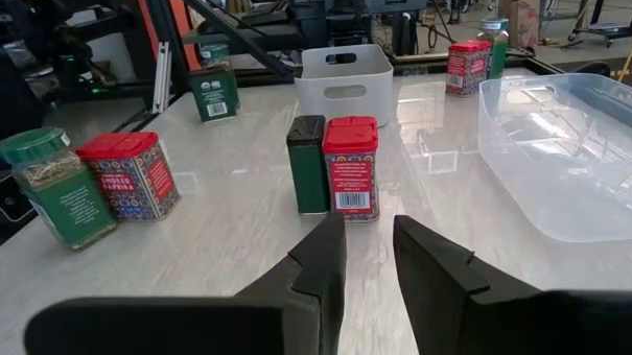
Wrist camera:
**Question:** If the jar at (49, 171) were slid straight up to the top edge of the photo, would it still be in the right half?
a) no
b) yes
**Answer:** a

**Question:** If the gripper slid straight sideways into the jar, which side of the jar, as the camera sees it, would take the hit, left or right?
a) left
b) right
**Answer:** b

